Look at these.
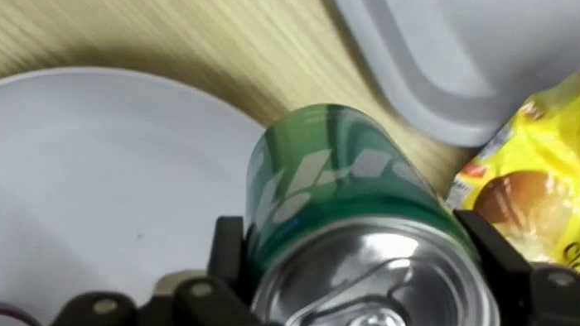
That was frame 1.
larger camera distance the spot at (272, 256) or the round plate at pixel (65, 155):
The round plate at pixel (65, 155).
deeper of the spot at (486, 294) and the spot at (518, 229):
The spot at (518, 229).
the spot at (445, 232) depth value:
135 mm.
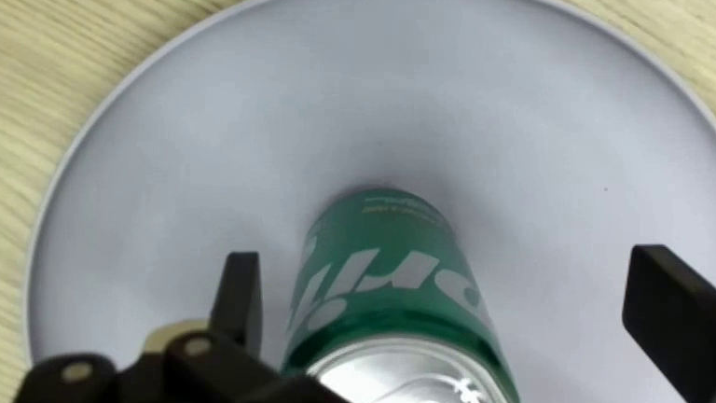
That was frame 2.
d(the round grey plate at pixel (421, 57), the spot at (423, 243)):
69 mm.
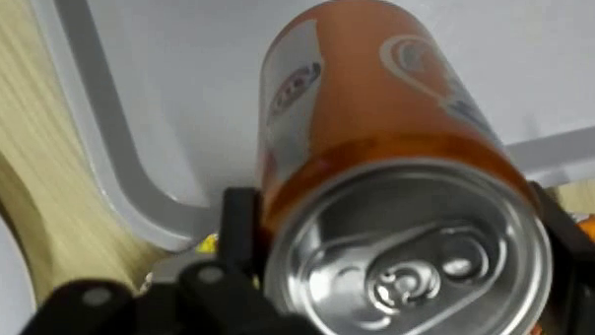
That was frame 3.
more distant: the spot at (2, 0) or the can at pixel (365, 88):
The spot at (2, 0).
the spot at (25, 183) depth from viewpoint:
352 mm.
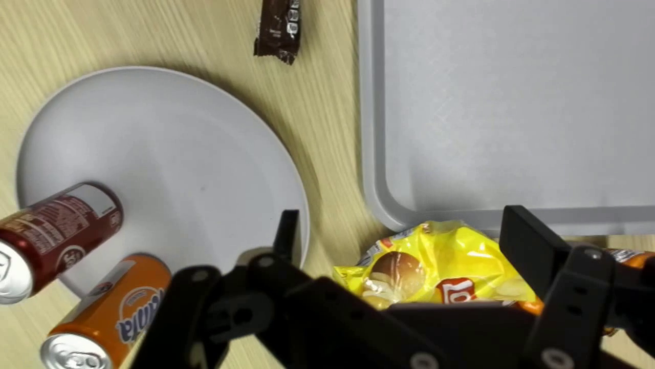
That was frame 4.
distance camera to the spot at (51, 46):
306 mm.
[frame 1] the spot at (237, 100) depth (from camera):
299 mm.
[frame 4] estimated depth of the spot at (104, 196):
330 mm.
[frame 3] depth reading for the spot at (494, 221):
140 mm.
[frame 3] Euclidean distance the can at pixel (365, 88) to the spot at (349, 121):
15 mm.
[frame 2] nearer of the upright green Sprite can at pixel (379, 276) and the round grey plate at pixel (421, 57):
The upright green Sprite can.
